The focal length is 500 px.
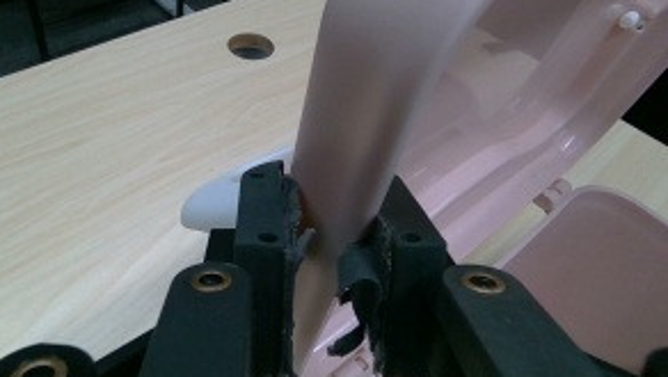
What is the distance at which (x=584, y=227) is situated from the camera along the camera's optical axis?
11.45 inches

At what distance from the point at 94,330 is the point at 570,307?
29.0cm

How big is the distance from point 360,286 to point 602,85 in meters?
0.22

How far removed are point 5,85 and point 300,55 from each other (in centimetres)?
28.6

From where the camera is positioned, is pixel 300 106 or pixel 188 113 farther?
pixel 300 106

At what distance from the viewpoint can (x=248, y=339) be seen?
0.195 ft

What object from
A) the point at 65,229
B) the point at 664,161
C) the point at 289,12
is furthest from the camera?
the point at 289,12

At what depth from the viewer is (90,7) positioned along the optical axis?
1551 millimetres

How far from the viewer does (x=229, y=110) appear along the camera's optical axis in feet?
1.47

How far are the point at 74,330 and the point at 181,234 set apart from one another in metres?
0.10

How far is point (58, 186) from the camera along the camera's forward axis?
0.35 m

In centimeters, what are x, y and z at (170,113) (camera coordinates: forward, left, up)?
(43.0, 14.7, 6.8)

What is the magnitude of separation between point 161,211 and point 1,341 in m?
0.13

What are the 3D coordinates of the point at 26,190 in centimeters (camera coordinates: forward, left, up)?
(34.6, 23.0, -0.2)

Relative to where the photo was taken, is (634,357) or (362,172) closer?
(362,172)

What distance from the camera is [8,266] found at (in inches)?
12.03

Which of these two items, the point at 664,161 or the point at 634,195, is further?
the point at 664,161

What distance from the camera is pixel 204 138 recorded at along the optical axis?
1.373 feet

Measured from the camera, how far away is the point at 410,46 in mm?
71

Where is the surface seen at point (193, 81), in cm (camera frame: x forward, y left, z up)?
(46.5, 13.6, 10.4)

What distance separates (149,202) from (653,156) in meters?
0.48

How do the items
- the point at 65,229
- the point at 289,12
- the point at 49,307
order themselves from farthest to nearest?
the point at 289,12 > the point at 65,229 > the point at 49,307

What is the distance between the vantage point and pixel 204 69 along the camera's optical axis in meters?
0.48
